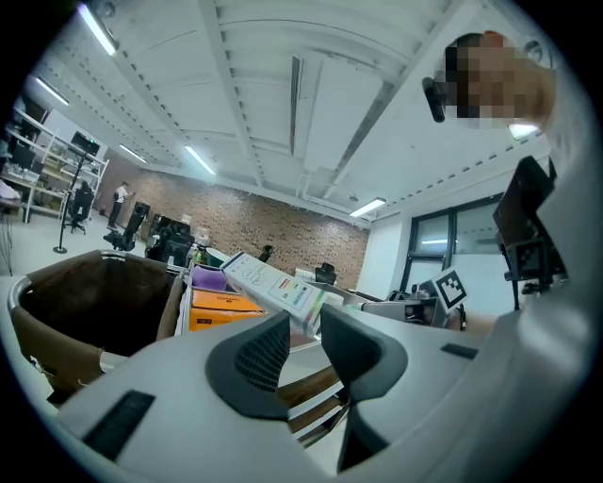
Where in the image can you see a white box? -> (272,287)
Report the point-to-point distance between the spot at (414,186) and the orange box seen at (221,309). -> 3.13 m
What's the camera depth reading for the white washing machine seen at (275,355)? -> No white washing machine in view, so I can't say.
